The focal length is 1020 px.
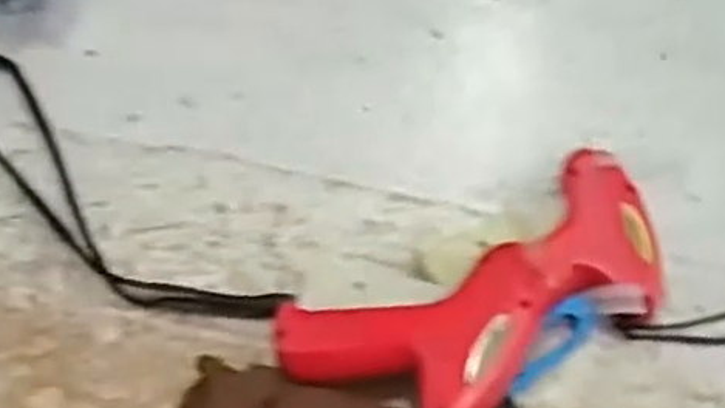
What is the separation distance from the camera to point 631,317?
503 mm

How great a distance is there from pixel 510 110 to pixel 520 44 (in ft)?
0.182

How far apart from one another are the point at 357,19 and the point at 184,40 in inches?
4.04

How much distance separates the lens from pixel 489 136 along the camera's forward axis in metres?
0.580

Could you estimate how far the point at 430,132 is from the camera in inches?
23.02

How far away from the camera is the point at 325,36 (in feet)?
2.058

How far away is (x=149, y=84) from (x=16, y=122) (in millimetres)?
75

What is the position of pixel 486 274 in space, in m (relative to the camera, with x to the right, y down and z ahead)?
(0.058, 0.033, 0.476)

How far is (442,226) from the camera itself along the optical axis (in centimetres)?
54.7

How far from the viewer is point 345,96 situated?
23.59 inches

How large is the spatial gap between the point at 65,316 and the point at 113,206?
0.067 metres

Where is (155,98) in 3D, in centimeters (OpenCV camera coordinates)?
(-11.6, -5.9, 60.7)

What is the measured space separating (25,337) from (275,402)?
0.469 feet

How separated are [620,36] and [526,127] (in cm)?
9.8

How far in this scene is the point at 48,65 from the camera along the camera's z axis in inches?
24.46

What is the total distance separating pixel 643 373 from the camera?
1.626 feet

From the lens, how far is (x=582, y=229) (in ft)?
1.717

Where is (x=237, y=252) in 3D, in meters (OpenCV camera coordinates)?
(-0.065, 0.026, 0.549)
